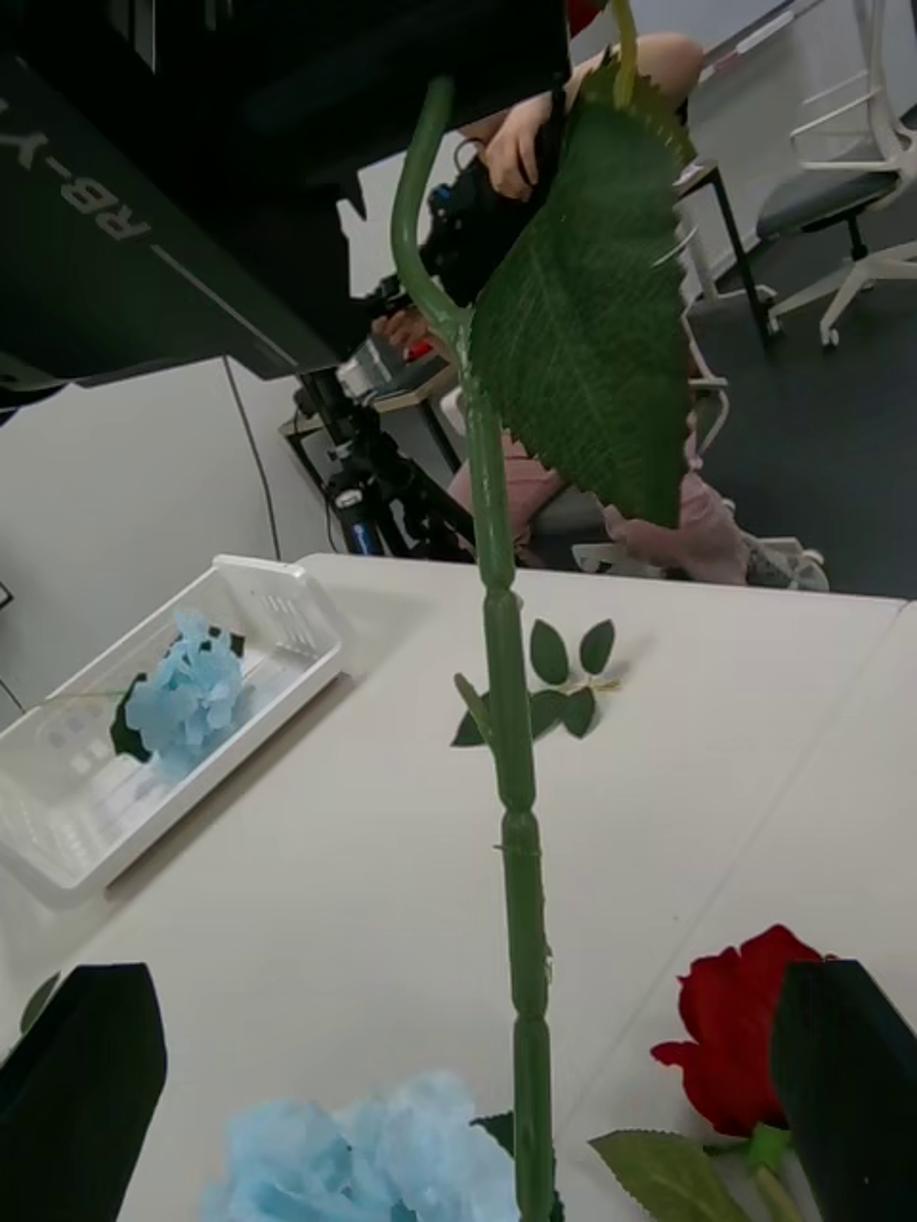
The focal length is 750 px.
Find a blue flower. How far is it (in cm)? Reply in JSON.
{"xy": [425, 1148], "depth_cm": 28.4}
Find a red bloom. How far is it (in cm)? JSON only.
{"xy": [730, 1007], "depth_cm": 28.1}
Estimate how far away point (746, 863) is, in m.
0.394
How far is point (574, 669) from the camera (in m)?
0.597
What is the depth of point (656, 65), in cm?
119.2
